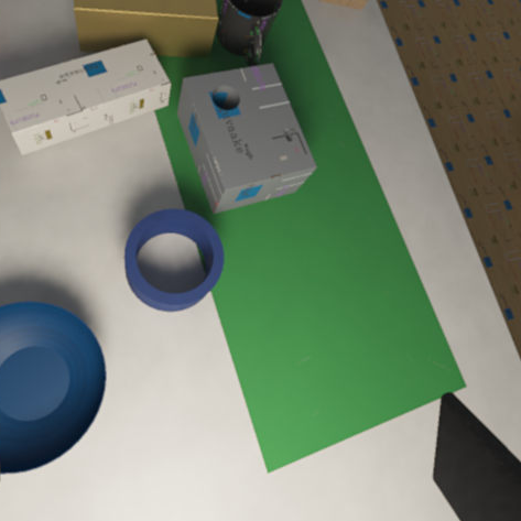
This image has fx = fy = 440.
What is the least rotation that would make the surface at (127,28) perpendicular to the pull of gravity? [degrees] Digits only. 90
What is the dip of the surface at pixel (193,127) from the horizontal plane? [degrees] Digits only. 90
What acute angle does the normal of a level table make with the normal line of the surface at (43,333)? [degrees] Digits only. 34
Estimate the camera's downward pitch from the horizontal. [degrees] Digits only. 68
